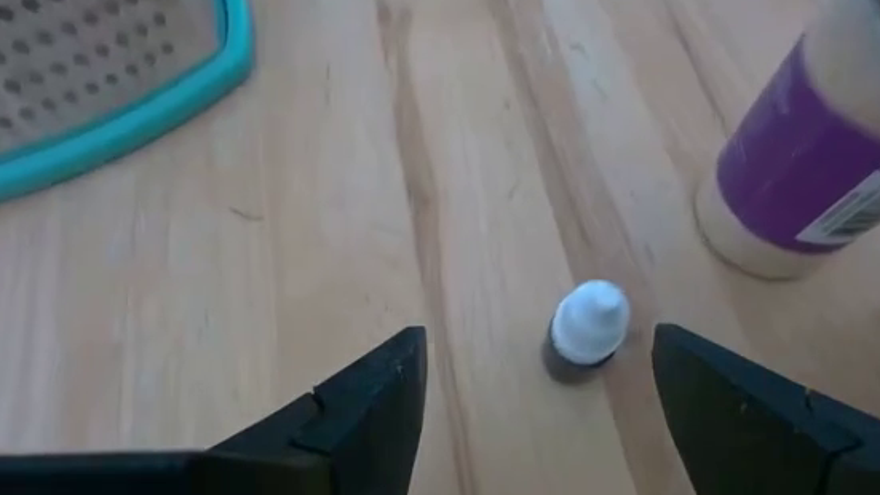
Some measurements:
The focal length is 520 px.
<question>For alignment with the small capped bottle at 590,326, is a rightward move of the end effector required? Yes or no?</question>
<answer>Yes.</answer>
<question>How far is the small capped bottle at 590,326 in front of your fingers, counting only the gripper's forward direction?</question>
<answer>0.8 cm ahead.</answer>
